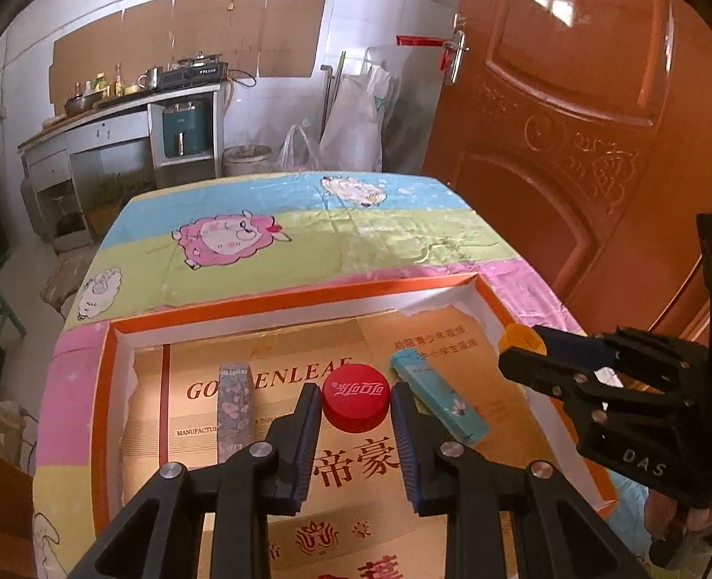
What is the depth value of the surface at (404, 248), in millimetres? 330 mm
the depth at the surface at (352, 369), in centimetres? 12.8 cm
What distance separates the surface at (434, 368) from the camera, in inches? 8.2 in
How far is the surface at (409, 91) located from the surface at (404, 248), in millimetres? 1355 mm
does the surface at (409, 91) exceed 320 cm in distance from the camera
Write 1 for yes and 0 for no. 0
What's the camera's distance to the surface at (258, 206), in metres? 0.360 m
